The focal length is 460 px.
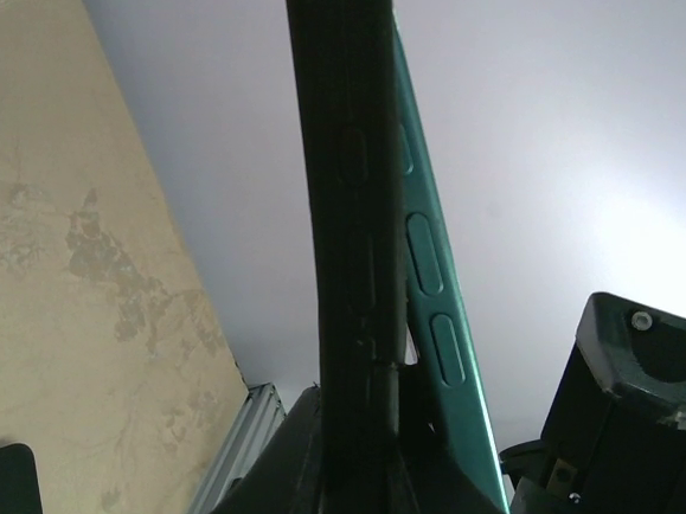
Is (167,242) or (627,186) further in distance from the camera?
(627,186)

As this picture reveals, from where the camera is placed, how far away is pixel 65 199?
1.543ft

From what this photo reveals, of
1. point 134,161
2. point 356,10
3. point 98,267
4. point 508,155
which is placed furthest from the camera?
point 508,155

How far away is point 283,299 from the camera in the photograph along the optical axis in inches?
30.71

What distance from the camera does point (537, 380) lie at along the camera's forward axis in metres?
0.794

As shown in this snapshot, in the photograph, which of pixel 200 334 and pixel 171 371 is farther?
pixel 200 334

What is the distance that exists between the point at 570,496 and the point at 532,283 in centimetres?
59.9

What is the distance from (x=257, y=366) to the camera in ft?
2.688

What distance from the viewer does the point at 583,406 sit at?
0.621 feet

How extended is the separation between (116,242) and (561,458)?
1.636 feet

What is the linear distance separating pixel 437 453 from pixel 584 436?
6.19 inches

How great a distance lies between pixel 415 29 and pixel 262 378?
622mm

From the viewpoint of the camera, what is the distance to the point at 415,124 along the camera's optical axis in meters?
0.066

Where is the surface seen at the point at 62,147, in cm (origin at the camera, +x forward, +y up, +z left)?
(48.8, 11.6, 29.8)

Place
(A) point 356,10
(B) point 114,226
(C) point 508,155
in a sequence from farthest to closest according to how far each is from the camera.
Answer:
(C) point 508,155 > (B) point 114,226 > (A) point 356,10

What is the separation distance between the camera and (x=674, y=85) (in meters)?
0.658

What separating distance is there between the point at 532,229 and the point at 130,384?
599 millimetres

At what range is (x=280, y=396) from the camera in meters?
0.846

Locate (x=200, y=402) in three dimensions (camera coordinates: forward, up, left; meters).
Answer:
(0.601, -0.187, 0.183)

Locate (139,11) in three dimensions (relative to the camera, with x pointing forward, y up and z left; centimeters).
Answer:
(67.5, 36.5, 30.2)

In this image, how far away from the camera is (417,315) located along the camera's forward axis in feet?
0.231

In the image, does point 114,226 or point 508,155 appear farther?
point 508,155

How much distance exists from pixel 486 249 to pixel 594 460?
0.573 meters
